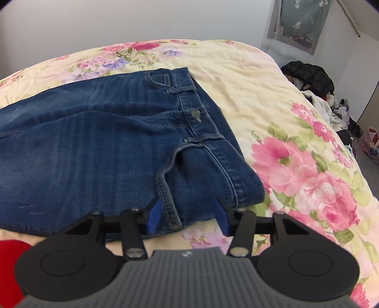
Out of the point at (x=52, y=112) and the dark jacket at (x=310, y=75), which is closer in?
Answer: point at (x=52, y=112)
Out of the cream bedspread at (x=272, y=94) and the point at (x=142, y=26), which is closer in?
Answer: cream bedspread at (x=272, y=94)
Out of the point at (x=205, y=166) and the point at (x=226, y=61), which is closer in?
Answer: point at (x=205, y=166)
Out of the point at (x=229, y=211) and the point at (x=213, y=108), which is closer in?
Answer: point at (x=229, y=211)
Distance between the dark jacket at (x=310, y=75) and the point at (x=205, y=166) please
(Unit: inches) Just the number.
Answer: 78.0
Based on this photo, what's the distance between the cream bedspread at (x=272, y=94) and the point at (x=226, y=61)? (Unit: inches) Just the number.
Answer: 8.7
